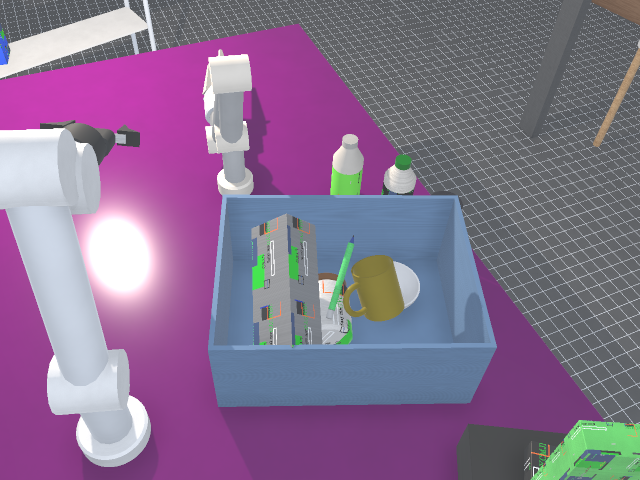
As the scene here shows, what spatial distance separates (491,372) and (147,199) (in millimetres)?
742

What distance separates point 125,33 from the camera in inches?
90.06

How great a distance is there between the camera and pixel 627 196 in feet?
7.49

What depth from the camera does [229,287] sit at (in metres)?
1.08

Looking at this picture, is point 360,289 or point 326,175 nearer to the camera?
point 360,289

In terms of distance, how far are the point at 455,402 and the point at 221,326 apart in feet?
1.28

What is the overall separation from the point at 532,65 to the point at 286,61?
1.66 metres

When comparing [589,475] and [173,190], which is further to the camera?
[173,190]

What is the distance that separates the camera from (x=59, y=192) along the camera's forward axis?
23.52 inches

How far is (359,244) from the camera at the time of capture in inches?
44.63

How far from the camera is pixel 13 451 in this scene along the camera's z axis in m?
0.91

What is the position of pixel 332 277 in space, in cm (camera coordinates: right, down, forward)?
(2.1, 6.3, 104.3)

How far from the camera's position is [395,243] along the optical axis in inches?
44.69

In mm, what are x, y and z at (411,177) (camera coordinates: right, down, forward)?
(173, -118, 1166)

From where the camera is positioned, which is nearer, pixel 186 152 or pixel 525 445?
pixel 525 445

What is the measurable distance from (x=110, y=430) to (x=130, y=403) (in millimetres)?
73

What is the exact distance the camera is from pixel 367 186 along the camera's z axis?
130.8 centimetres
